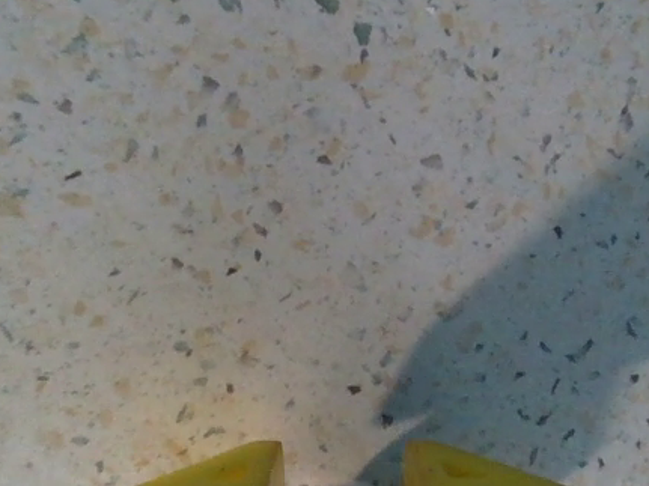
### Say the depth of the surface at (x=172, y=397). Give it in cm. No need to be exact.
Roughly 10 cm from the viewpoint.

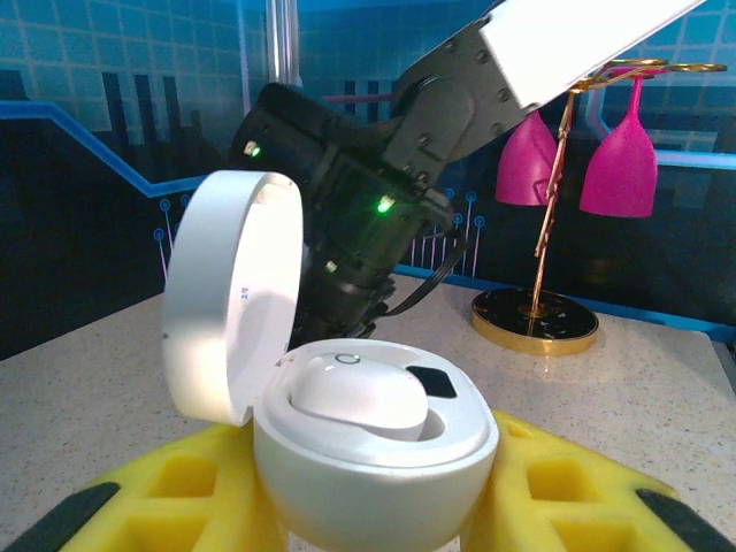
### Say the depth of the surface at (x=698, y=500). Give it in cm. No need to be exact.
Roughly 32 cm from the viewpoint.

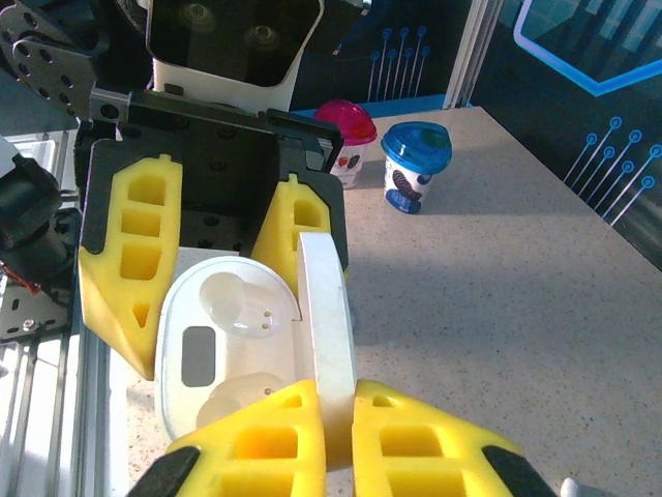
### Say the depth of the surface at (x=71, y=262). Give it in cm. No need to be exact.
Roughly 49 cm from the viewpoint.

